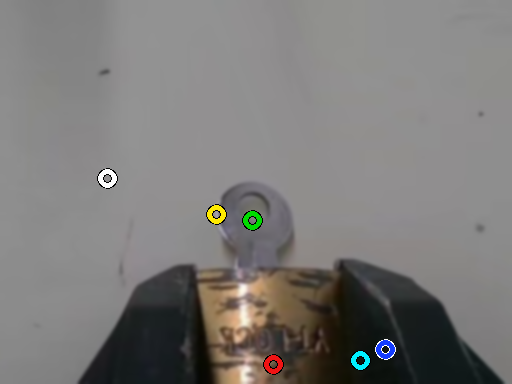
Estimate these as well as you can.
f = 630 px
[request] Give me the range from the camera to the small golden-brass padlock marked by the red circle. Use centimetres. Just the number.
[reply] 9
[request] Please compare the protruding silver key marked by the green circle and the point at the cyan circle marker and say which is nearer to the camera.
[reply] point at the cyan circle marker
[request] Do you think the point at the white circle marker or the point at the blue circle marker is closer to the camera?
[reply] point at the blue circle marker
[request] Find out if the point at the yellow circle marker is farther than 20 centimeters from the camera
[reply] no
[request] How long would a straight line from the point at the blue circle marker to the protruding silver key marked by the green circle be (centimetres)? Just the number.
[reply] 4
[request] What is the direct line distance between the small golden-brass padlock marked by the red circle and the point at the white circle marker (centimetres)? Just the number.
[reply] 5
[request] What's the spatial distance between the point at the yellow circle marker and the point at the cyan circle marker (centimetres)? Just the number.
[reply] 4
